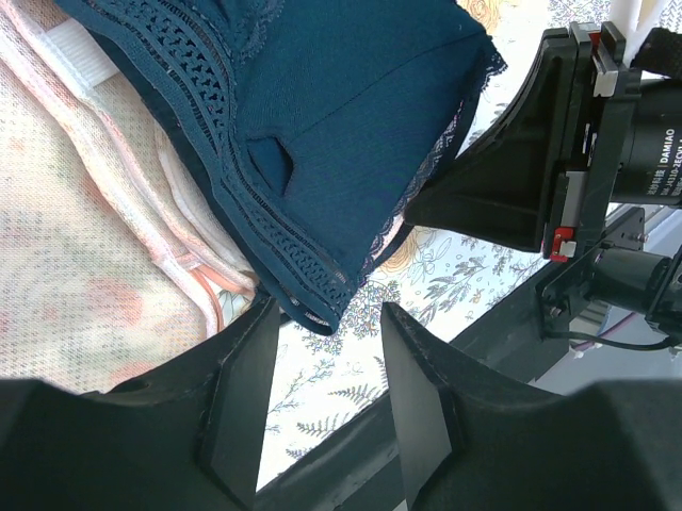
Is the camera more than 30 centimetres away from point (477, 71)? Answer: No
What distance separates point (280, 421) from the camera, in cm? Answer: 27.5 centimetres
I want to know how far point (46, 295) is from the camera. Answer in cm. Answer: 18.5 centimetres
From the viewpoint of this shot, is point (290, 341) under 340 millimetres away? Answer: Yes
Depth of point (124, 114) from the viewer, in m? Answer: 0.185 metres
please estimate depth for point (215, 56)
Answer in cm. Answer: 15.9 centimetres
